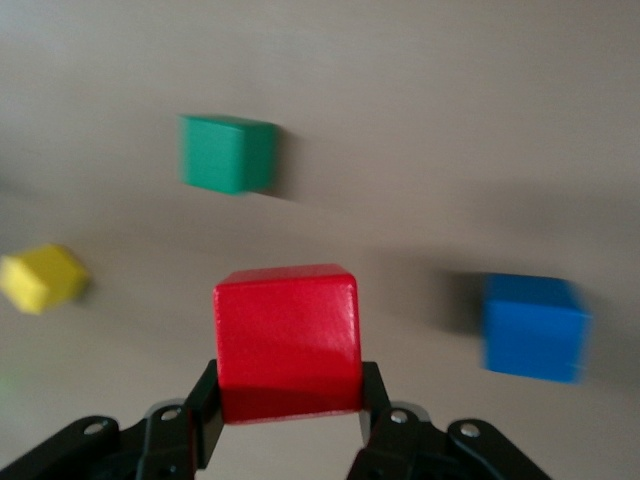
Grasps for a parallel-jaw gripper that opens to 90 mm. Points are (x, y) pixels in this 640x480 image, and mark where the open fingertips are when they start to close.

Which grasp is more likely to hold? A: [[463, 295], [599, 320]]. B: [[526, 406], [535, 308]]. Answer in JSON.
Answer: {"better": "A", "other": "finger_hits_object"}

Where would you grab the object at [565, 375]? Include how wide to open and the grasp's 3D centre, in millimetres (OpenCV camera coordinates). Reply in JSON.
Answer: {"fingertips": [[466, 311], [593, 329]], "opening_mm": 74, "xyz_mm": [132, 50, 248]}

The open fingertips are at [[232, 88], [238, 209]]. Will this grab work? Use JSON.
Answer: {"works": true}

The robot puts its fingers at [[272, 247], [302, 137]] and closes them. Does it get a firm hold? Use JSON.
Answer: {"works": false, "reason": "misses"}

